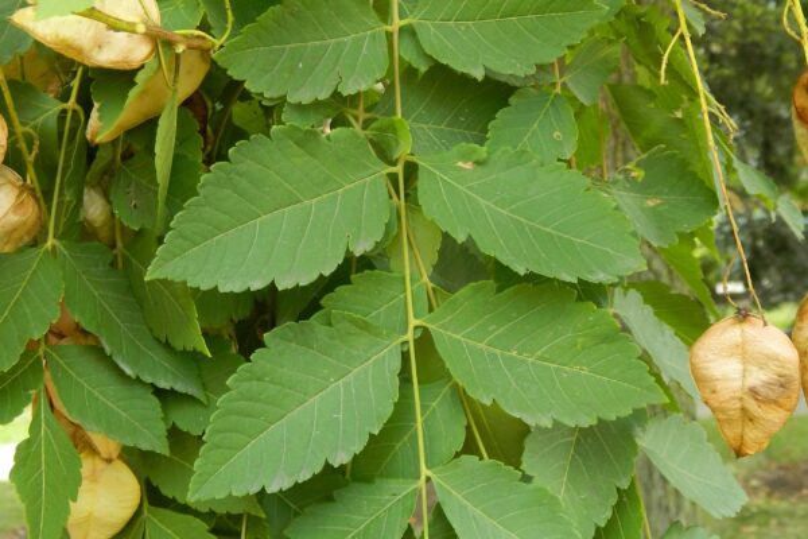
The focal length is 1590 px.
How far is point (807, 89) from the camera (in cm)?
56.5
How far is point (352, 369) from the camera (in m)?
0.52
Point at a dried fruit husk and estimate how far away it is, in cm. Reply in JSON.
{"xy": [746, 380], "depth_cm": 52.0}
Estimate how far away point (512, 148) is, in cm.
54.3
